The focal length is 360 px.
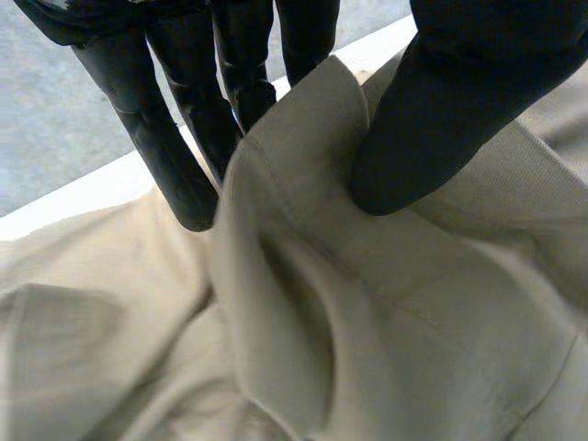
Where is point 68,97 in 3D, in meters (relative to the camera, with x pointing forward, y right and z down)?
(0.600, -0.380, -0.211)

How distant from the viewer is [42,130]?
0.61m

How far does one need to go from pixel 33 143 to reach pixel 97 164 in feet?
0.33

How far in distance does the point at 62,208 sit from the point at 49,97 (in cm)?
18.6

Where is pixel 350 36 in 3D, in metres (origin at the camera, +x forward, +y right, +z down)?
(0.706, 0.110, -0.369)

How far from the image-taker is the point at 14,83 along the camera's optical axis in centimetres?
56.8

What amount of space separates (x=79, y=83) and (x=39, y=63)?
0.06 m

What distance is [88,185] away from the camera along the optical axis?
62.1 centimetres

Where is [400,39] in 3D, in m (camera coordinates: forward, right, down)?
(0.639, 0.188, -0.330)

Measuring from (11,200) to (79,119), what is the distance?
196 mm

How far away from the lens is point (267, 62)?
678 millimetres

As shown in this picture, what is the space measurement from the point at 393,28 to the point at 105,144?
1.924ft

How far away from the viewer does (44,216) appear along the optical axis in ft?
1.90

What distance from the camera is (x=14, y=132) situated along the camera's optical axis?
1.963 feet

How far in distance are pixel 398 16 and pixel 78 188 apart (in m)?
0.69

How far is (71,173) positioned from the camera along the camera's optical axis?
0.65 meters

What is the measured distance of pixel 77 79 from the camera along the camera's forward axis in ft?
1.94

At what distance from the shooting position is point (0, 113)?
58.1 cm
